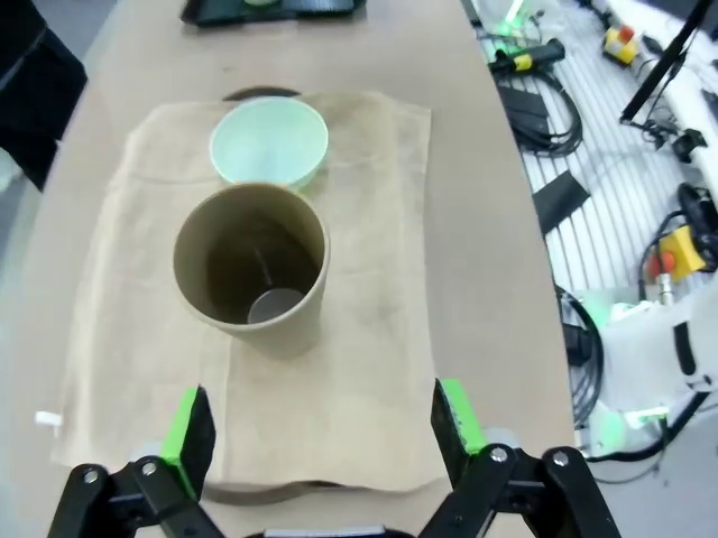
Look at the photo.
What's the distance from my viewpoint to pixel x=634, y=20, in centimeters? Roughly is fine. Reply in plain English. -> Looks like 75 cm.
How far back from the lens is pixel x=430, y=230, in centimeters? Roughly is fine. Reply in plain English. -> 40 cm.
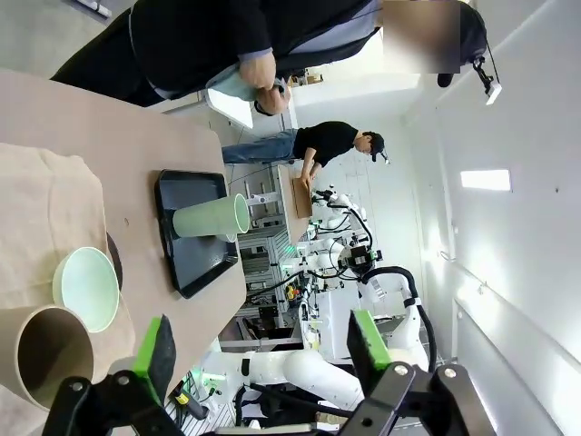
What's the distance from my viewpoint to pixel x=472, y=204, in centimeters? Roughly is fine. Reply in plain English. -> Looks like 321 cm.
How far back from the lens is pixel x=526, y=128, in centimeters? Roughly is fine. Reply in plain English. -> 206 cm.
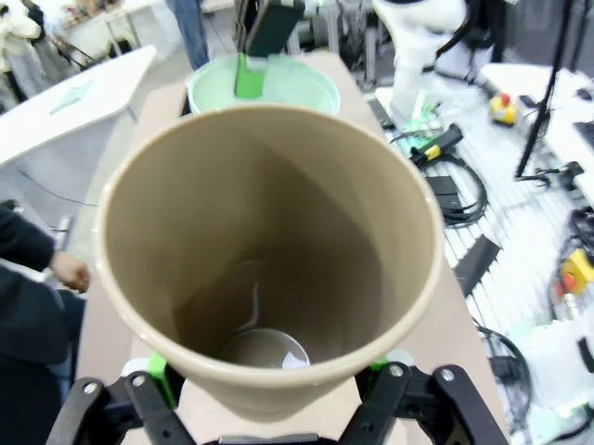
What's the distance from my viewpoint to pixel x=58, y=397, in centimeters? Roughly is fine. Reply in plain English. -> Looks like 40 cm.
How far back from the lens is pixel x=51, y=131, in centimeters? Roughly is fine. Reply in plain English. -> 100 cm.
